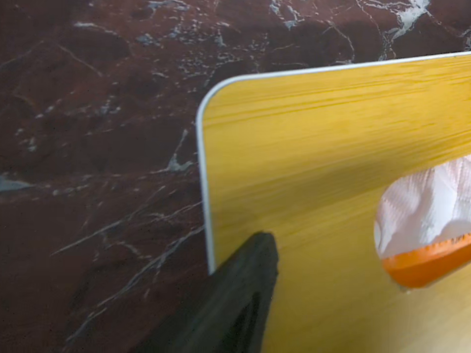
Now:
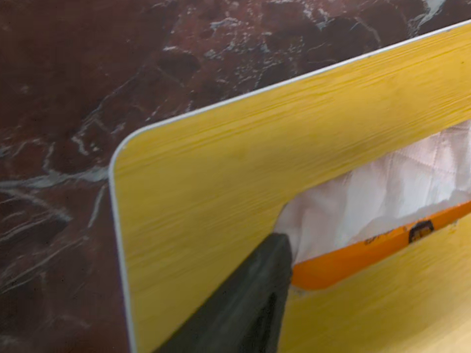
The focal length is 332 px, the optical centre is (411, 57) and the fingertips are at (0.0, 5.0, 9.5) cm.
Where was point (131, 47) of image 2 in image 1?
[21, 15]
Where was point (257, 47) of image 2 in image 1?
[210, 38]
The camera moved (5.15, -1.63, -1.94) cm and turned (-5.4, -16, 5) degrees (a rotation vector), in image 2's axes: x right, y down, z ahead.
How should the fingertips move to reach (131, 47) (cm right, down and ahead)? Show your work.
Match in image 1: (21, 15)
Lens distortion: small
Corrected for the turn = (21, 15) rotated by (5.4, 16, -5) degrees = (185, 19)
Parallax in x = 185 - 131 = 54 px
Pixels from centre = 185 - 411 = -226 px
Depth = (focal length * move right - pixels from centre * move ahead) / parallax = (332 * 5.15 - (-226) * (-1.94)) / 54 = (1709.8 - 438.44) / 54 = 1271.36 / 54 = 23.5 cm
Right of the camera = (x - centre x) * depth / focal length = (131 - 411) * 23.5 / 332 = -19.8 cm
Down from the camera = (y - centre y) * depth / focal length = (47 - 57) * 23.5 / 332 = -0.7 cm
From the fingertips = (right, down, depth) - fingertips = (-19.8, -0.7, 23.5) - (0.0, 5.0, 9.5) = (-19.8, -5.7, 14.0) cm
Between the fingers? no
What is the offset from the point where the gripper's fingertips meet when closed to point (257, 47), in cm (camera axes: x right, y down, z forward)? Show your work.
Match in image 1: (210, 38)
Lens distortion: small
Corrected for the turn = (210, 38) rotated by (5.4, 16, -5) degrees = (318, 22)
Parallax in x = 318 - 257 = 61 px
Pixels from centre = 318 - 411 = -93 px
Depth = (focal length * move right - pixels from centre * move ahead) / parallax = (332 * 5.15 - (-93) * (-1.94)) / 61 = (1709.8 - 180.42) / 61 = 1529.38 / 61 = 25.1 cm
Right of the camera = (x - centre x) * depth / focal length = (257 - 411) * 25.1 / 332 = -11.6 cm
Down from the camera = (y - centre y) * depth / focal length = (47 - 57) * 25.1 / 332 = -0.8 cm
From the fingertips = (right, down, depth) - fingertips = (-11.6, -0.8, 25.1) - (0.0, 5.0, 9.5) = (-11.6, -5.8, 15.6) cm
Between the fingers? no
